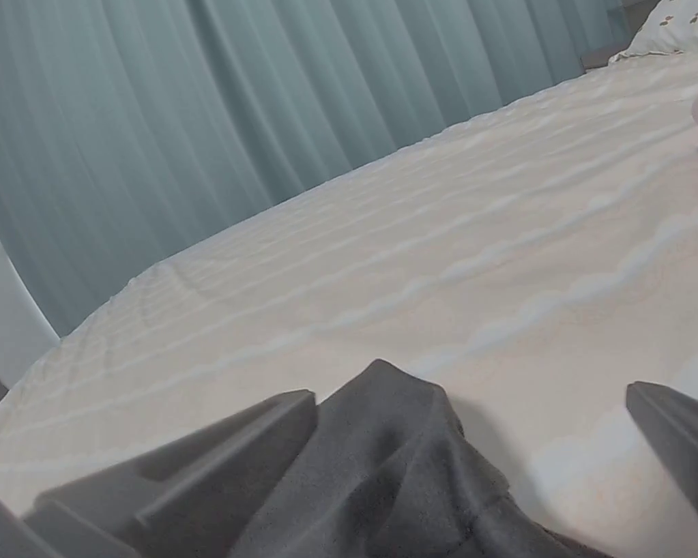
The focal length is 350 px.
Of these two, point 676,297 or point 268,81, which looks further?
point 268,81

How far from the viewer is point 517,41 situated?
95.1 centimetres

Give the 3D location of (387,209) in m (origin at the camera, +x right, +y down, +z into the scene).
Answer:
(0.046, -0.086, 0.438)

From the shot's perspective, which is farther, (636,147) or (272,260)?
(272,260)

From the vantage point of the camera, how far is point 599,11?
86.2 cm

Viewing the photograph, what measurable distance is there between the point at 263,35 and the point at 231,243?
78.0 cm

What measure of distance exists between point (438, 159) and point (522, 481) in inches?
21.63

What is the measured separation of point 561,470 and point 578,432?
1.5cm

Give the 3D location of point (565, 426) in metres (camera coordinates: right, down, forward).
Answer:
(0.069, 0.053, 0.102)

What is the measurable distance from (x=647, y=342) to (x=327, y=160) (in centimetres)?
124.5

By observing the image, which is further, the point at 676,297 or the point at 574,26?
the point at 574,26

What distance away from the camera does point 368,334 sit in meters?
0.220

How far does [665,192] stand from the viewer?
15.7cm

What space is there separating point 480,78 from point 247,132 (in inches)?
33.70

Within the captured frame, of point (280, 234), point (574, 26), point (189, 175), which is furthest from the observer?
point (189, 175)

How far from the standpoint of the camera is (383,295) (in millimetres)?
251

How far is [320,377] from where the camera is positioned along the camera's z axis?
20.9 centimetres

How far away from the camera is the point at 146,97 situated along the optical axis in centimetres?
124.0

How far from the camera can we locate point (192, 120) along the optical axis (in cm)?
125.0

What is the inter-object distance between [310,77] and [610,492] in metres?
1.298

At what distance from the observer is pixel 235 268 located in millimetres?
562

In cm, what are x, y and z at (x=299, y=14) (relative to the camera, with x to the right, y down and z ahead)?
(-22.1, -86.2, 101.9)

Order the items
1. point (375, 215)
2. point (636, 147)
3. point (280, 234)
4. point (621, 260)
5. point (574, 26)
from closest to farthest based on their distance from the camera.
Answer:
1. point (621, 260)
2. point (636, 147)
3. point (375, 215)
4. point (280, 234)
5. point (574, 26)
